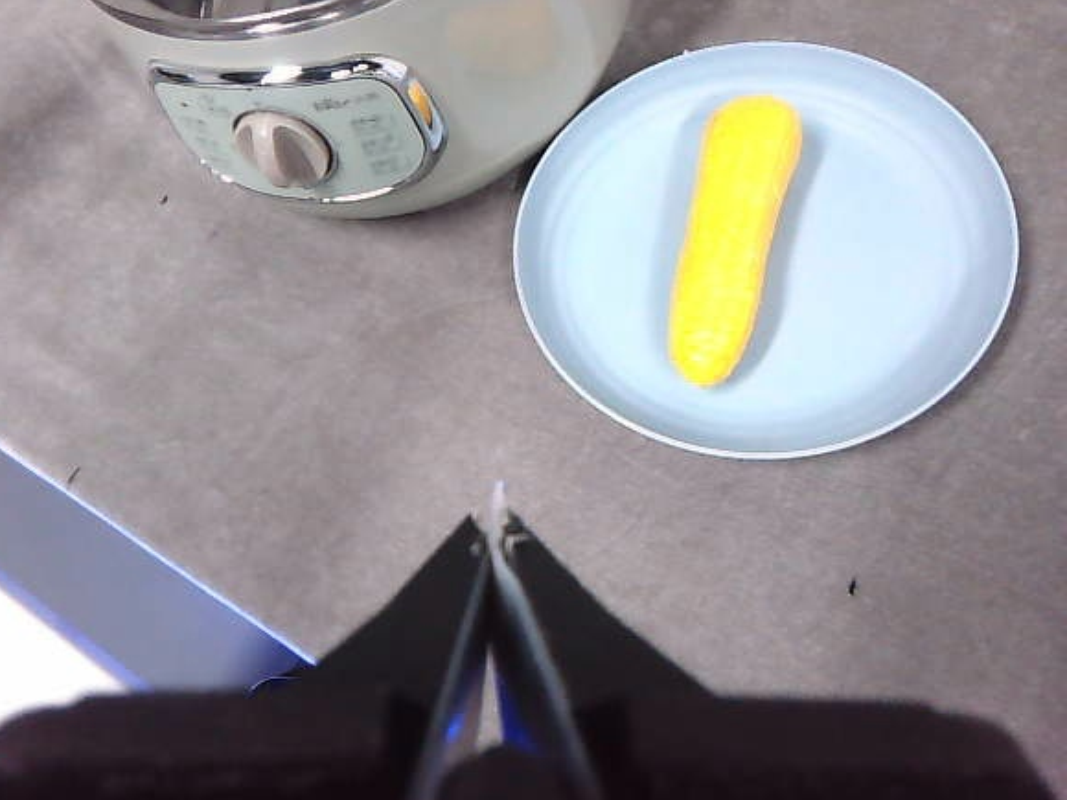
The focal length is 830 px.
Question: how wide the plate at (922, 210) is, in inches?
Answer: approximately 7.9 in

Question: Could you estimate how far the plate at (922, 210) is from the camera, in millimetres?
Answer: approximately 358 mm

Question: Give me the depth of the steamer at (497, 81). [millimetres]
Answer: approximately 345 mm

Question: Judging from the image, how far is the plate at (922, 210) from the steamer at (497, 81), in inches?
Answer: approximately 7.5 in

